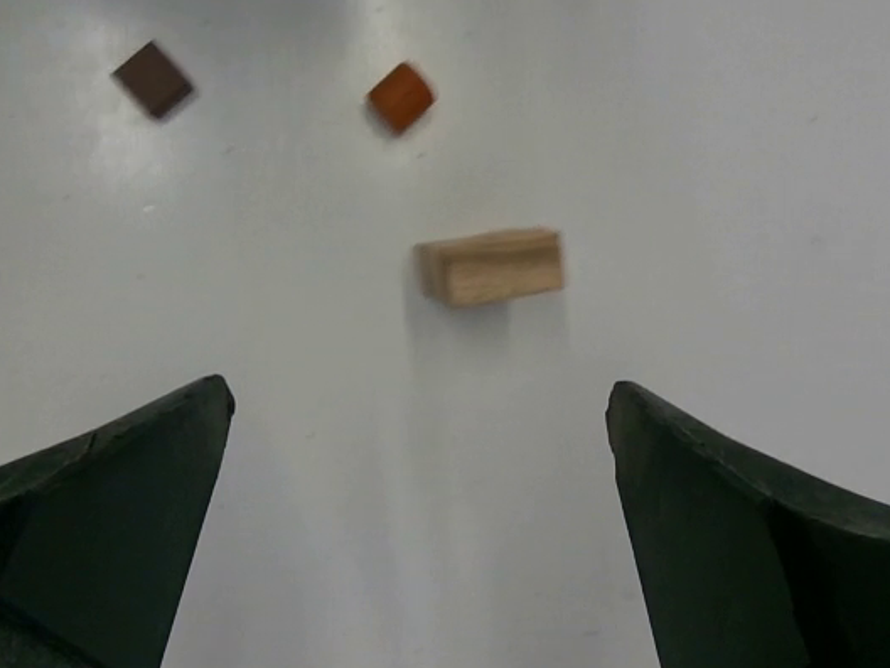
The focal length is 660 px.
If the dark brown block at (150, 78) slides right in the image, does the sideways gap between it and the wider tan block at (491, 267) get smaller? yes
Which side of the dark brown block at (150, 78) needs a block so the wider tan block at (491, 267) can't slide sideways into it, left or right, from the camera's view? right
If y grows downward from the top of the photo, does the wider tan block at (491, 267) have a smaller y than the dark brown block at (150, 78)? no
